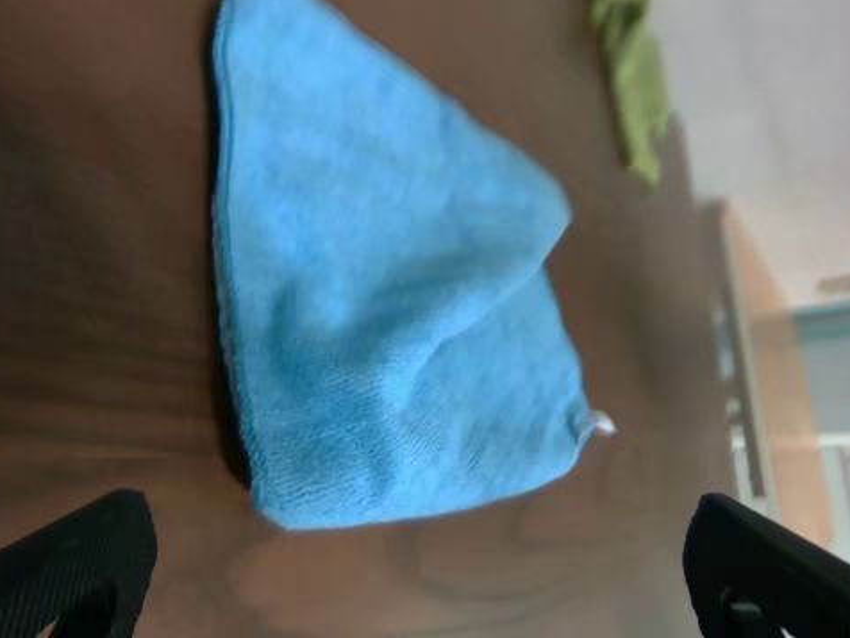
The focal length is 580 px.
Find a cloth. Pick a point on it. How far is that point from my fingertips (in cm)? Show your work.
Where the fingertips would meet: pixel (409, 522), depth ~ 9.5 cm
Cloth: pixel (388, 217), depth ~ 27.4 cm
Ahead = object depth - fingertip depth = 27.4 - 9.5 = 17.9 cm
Right of the fingertips ~ -1.2 cm
Down from the fingertips ~ -8.1 cm
Total distance = sqrt(ahead**2 + right**2 + down**2) = sqrt(17.9**2 + (-1.2)**2 + (-8.1)**2) = 19.7 cm
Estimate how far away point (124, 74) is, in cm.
17.8
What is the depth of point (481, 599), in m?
0.291
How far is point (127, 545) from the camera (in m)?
0.089
